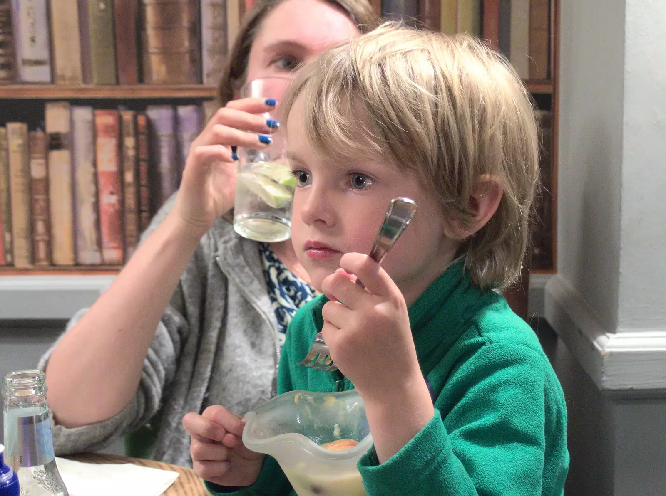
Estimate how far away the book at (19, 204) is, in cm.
166.6
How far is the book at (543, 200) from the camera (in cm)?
152.1
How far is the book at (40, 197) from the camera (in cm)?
166.4
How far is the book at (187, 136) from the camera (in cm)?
162.9
